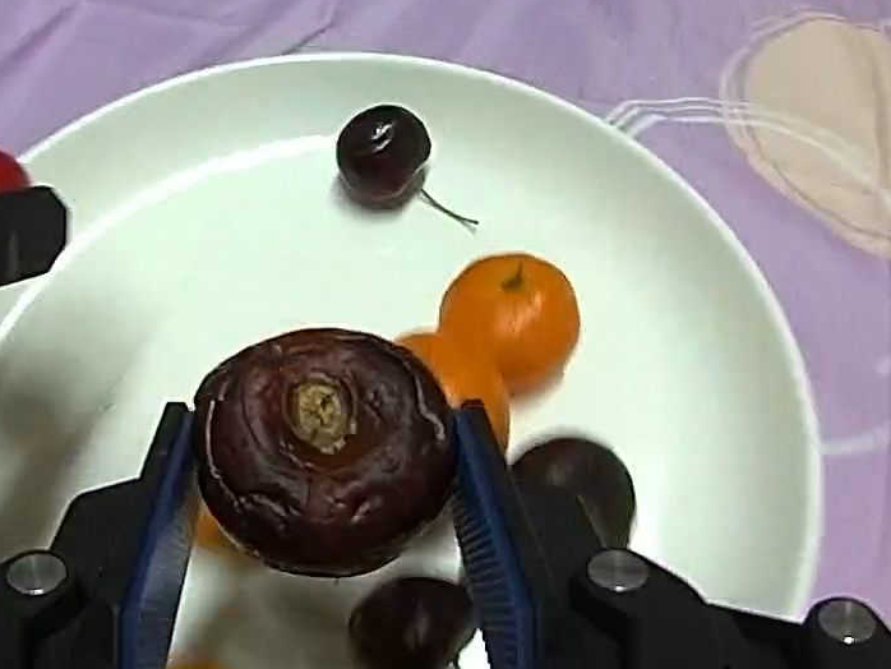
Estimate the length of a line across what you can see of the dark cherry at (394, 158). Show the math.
Real size ≈ 2.9 cm
Edge pixels: (336, 158), (429, 158)
Size in pixels = 429 − 336 = 93 px
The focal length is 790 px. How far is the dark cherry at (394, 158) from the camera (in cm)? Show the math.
Distance = focal length × real size / size in pixels = 790 × 2.9 / 93 = 24.6 cm
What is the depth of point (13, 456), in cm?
20.6
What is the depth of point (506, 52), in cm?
31.7
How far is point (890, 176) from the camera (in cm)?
25.6
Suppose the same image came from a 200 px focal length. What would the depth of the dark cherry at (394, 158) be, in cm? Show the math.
Distance = focal length × real size / size in pixels = 200 × 2.9 / 93 = 6.2 cm
